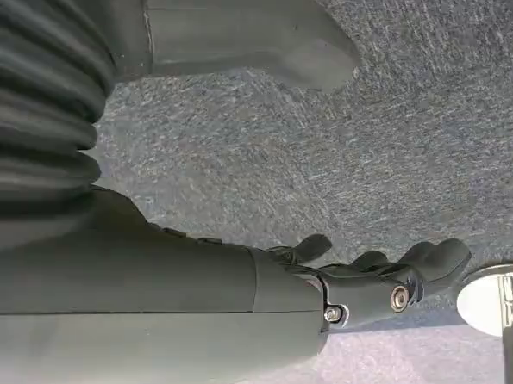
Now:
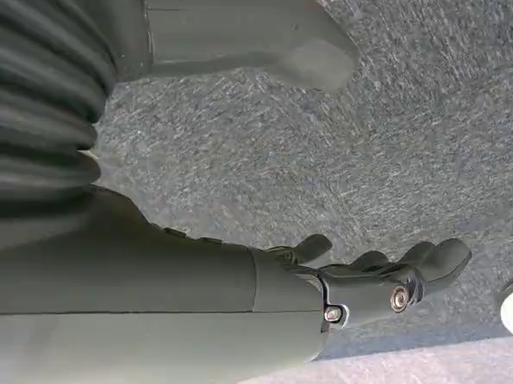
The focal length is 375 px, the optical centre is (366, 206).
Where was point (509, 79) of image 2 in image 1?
[483, 80]
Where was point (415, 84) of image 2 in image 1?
[392, 75]
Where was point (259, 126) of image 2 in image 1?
[233, 101]
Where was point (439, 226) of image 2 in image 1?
[405, 215]
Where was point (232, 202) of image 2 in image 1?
[199, 176]
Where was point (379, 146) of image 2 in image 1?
[353, 133]
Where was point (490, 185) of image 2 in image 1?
[457, 180]
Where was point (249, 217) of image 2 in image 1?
[216, 192]
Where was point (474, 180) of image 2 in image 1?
[443, 174]
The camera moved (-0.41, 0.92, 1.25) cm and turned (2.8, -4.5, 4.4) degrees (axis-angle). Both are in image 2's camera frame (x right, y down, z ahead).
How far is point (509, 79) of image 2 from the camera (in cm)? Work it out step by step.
Match in image 1: (483, 80)
Lens distortion: small
With the camera's turn undone = (483, 80) rotated by (-2.8, 4.5, -4.4) degrees = (504, 87)
Disparity in y = 87 − 79 = 8 px, too small to triangulate
Estimated depth ≈ 62.9 cm
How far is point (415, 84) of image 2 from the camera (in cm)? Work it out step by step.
Match in image 1: (392, 75)
Lens distortion: small
With the camera's turn undone = (392, 75) rotated by (-2.8, 4.5, -4.4) degrees = (412, 92)
Disparity in y = 92 − 84 = 8 px, too small to triangulate
Estimated depth ≈ 66.4 cm
